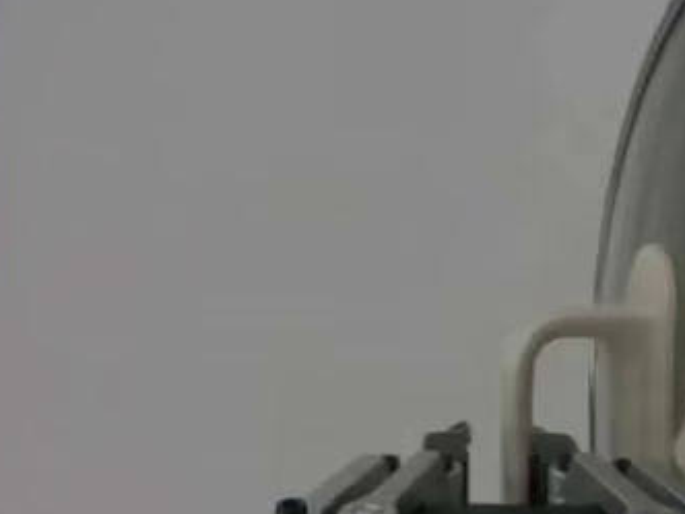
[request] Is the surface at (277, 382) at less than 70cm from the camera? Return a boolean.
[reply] True
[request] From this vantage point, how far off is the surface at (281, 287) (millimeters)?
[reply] About 544mm.
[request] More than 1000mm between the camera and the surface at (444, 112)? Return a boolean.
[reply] False
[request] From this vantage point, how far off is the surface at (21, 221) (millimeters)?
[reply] About 562mm.
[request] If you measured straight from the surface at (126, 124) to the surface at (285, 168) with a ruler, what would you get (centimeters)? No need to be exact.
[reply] About 12cm.
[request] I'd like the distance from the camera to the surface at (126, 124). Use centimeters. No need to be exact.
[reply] About 55cm.
